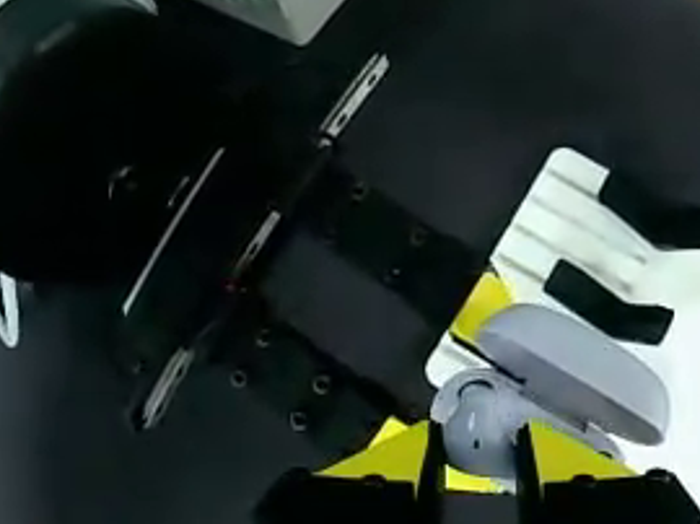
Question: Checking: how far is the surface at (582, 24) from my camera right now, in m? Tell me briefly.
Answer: The range from the camera to the surface at (582, 24) is 0.328m.

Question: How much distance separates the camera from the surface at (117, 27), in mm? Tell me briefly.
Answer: In this image, the depth of the surface at (117, 27) is roughly 99mm.

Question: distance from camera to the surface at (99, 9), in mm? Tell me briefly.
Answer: The z-distance from the camera to the surface at (99, 9) is 96mm.

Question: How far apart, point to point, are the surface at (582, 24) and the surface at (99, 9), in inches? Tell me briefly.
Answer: The surface at (582, 24) and the surface at (99, 9) sit about 13.1in from each other.

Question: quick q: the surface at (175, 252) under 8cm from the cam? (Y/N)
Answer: N

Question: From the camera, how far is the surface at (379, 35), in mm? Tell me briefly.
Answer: From the lens, the surface at (379, 35) is about 357mm away.

